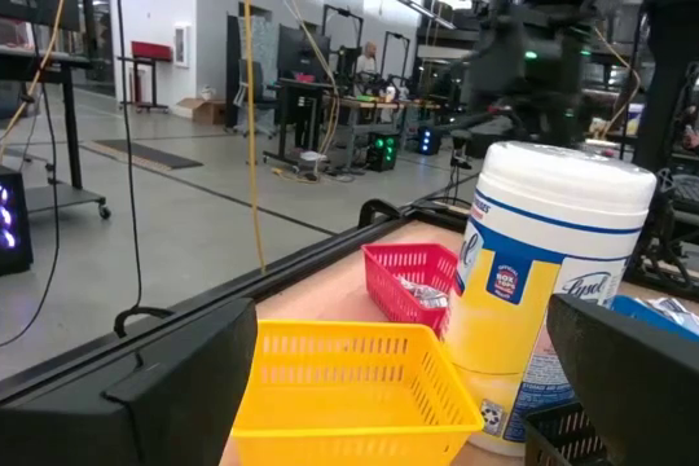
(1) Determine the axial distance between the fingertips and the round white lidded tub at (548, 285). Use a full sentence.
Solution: Only counting the approach direction, the round white lidded tub at (548, 285) is forward of the fingertip plane by 136 millimeters.
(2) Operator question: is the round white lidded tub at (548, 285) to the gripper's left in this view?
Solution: No
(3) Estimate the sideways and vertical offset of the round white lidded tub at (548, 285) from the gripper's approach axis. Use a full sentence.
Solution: It's 105 millimeters to the right and 60 millimeters down in the gripper's frame.
